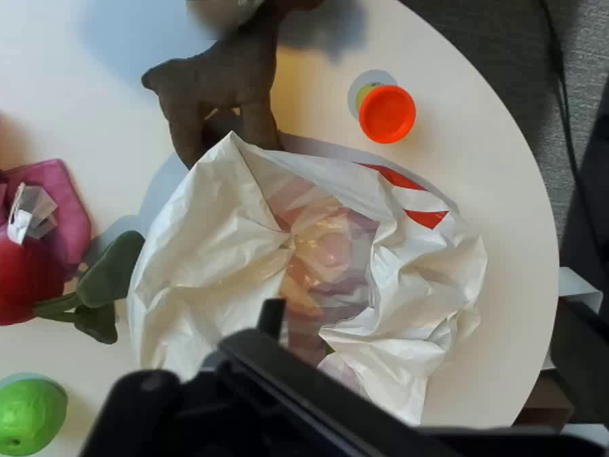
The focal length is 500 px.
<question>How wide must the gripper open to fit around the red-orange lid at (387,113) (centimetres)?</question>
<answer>The width across the red-orange lid at (387,113) works out to 5.1 cm.</answer>
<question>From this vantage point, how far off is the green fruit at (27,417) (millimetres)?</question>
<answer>In this image, the depth of the green fruit at (27,417) is roughly 544 mm.</answer>
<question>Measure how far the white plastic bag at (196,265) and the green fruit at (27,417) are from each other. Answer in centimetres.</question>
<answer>The actual distance between the white plastic bag at (196,265) and the green fruit at (27,417) is close to 28.7 cm.</answer>
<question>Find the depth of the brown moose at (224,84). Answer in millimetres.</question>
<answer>In this image, the depth of the brown moose at (224,84) is roughly 410 mm.</answer>
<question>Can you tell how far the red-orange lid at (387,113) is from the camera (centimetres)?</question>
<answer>The red-orange lid at (387,113) has a depth from the camera of 45.4 cm.</answer>
